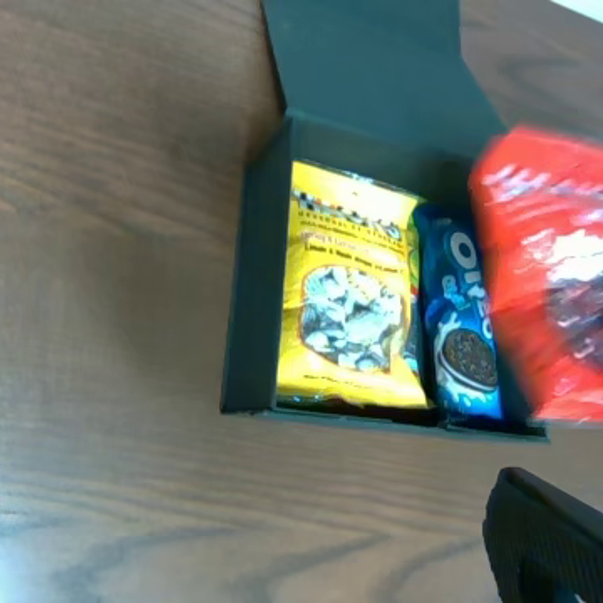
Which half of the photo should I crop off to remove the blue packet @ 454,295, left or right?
right
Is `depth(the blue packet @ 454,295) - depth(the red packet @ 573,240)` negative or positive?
positive
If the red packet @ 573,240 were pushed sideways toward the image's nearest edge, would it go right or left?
right
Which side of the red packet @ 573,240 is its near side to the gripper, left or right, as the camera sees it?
left
